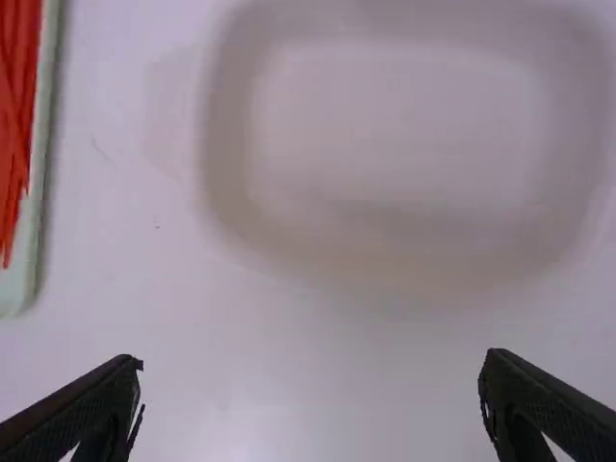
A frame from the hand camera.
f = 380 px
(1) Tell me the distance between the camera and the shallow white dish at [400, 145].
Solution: 20.6 cm
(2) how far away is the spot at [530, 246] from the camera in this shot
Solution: 19.9 cm
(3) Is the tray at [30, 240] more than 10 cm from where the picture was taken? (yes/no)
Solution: yes
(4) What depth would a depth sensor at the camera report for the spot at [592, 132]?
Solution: 18.8 cm
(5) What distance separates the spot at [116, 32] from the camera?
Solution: 22.5 cm
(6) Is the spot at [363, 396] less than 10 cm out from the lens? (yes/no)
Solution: no
